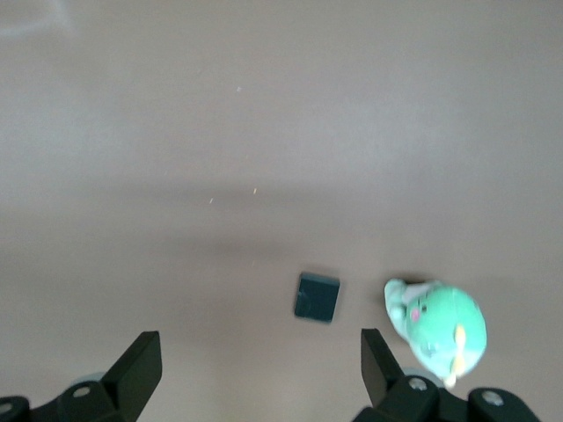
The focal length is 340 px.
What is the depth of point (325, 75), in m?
0.571
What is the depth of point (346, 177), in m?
0.591
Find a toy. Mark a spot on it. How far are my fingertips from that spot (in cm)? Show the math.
Where the fingertips would meet: at (261, 336), depth ≈ 16.4 cm
Toy: at (433, 314), depth ≈ 44.8 cm
Ahead = object depth - fingertip depth = 44.8 - 16.4 = 28.4 cm
Right of the fingertips ≈ 20.9 cm
Down from the fingertips ≈ 7.5 cm
Total distance = √(ahead² + right² + down²) = √(28.4² + 20.9² + 7.5²) = 36.1 cm
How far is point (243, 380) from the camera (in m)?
0.667
